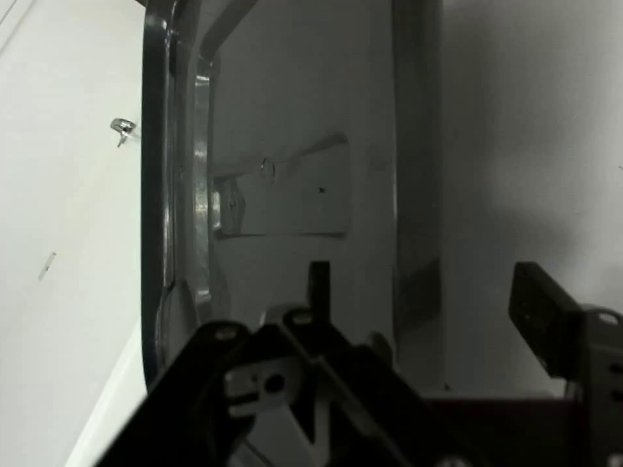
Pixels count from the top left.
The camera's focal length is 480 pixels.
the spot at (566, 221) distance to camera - 250 millimeters
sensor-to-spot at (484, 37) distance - 316 millimeters
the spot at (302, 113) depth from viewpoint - 302 millimeters
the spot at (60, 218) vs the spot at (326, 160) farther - The spot at (60, 218)
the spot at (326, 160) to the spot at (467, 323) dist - 128 millimeters
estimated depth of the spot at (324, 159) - 276 millimeters
